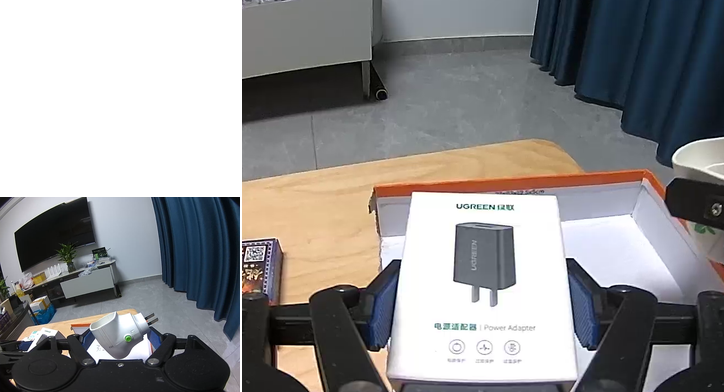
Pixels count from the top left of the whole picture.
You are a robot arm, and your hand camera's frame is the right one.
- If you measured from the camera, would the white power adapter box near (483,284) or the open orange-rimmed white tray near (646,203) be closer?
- the white power adapter box
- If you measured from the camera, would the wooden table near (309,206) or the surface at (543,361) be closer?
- the surface at (543,361)
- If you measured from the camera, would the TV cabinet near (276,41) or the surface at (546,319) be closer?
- the surface at (546,319)
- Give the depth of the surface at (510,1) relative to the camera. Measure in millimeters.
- 1623 mm
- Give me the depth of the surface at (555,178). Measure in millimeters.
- 319 mm
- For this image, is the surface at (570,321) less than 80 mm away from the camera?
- no
